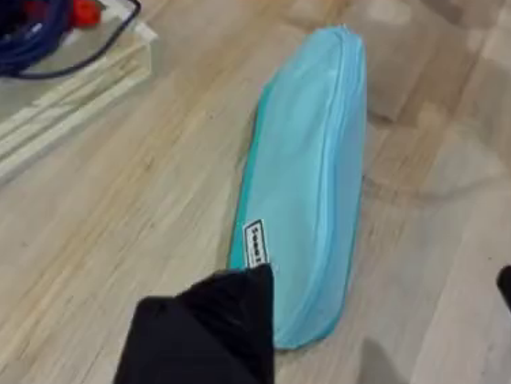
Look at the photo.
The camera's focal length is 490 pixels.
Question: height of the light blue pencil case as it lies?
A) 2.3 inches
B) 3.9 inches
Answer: B

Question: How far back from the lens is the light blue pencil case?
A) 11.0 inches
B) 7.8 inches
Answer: A

